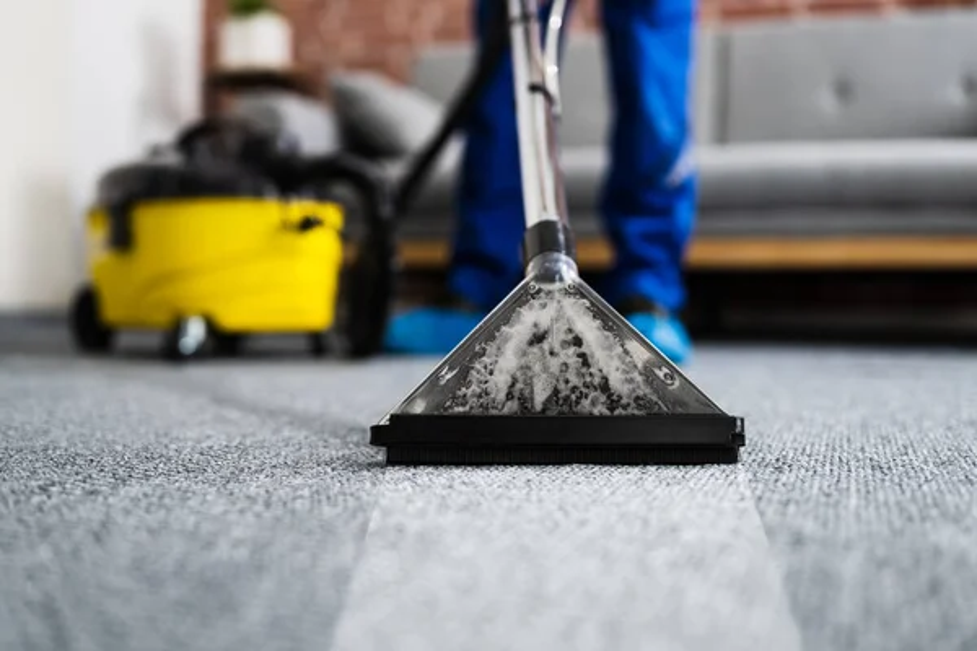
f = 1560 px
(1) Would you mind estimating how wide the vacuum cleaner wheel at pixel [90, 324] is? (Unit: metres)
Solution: 0.042 metres
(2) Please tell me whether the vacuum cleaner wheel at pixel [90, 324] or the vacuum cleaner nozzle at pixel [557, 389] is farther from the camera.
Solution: The vacuum cleaner wheel
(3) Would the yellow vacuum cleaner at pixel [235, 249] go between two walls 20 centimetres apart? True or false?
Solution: False
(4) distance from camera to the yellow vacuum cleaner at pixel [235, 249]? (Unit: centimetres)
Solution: 191.2 centimetres
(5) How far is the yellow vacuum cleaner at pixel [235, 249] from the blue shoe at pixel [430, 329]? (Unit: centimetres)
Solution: 26.9 centimetres
